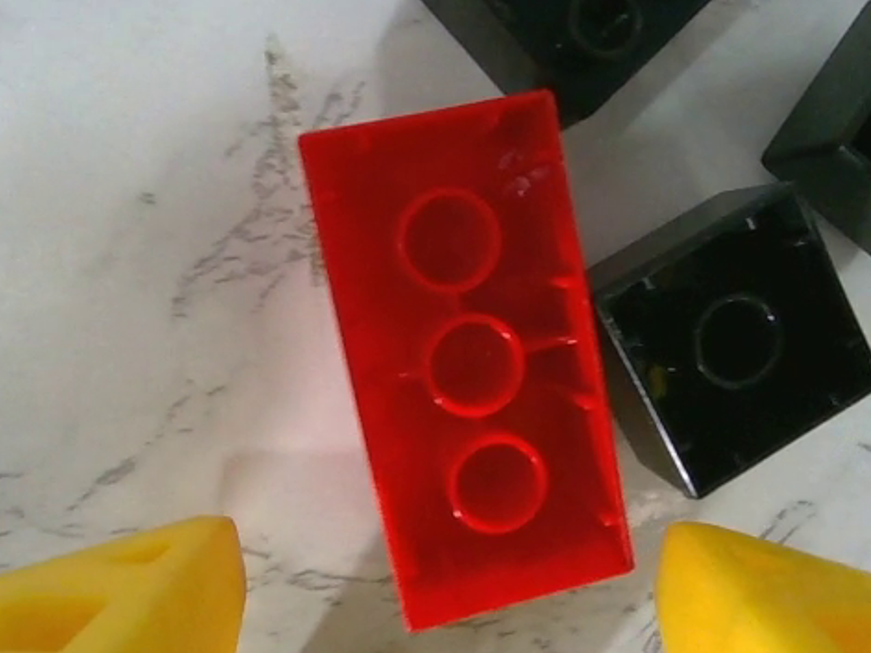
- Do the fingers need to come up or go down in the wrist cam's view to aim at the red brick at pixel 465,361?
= up
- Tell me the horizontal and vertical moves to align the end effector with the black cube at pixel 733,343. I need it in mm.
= right 38 and up 23
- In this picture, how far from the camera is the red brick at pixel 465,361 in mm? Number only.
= 93
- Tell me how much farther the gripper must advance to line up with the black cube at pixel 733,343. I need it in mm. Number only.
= 17
